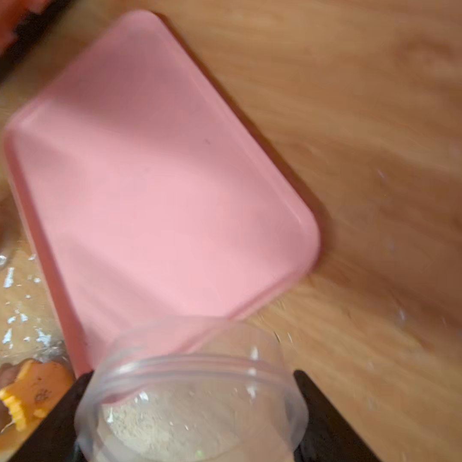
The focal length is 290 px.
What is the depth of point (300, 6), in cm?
25.9
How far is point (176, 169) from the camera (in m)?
0.26
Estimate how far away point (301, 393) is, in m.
0.08
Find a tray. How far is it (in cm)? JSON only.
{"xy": [155, 172], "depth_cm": 26.5}
